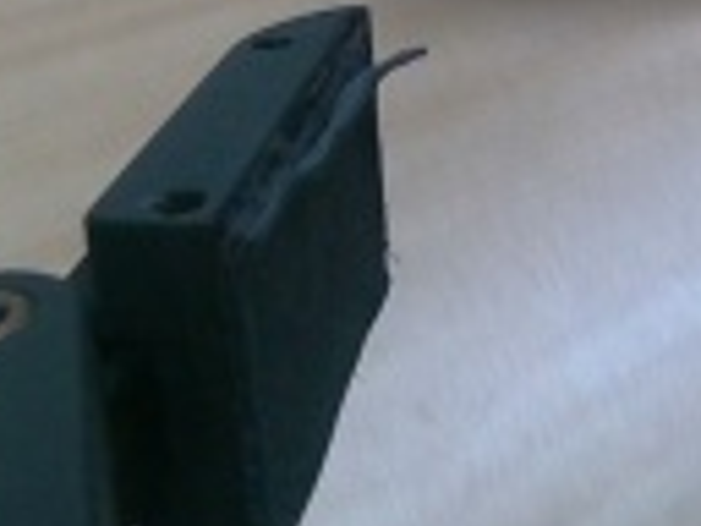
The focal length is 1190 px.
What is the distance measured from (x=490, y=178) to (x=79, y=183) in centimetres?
6.4

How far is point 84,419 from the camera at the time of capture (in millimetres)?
71

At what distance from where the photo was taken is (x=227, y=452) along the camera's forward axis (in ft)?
0.28

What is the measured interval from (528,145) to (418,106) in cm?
2.0

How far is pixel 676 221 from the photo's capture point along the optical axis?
191 millimetres

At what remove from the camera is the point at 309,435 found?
9.3 cm

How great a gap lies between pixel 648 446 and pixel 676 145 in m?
0.05

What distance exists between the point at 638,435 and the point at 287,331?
0.10 m

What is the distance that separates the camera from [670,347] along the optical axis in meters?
0.18

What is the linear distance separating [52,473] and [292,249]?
25mm

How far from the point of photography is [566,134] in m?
0.20

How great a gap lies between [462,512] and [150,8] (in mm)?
102

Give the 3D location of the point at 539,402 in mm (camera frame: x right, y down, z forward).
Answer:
(28, 21, 180)

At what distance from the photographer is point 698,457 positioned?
0.17 meters

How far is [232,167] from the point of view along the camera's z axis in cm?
8.4

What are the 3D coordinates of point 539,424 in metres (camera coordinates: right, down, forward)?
(0.028, 0.024, 0.179)

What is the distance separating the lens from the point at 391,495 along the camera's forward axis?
6.94 inches

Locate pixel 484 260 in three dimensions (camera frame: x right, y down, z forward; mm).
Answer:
(21, 0, 191)
